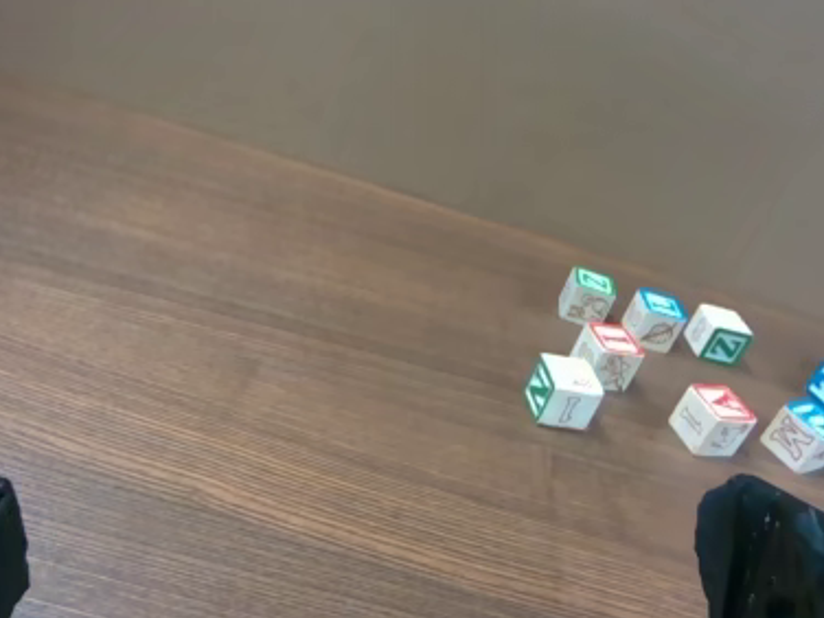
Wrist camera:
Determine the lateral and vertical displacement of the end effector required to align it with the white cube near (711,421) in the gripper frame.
It's 19.3 centimeters right and 19.0 centimeters down.

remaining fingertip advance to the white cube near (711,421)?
25.6 centimeters forward.

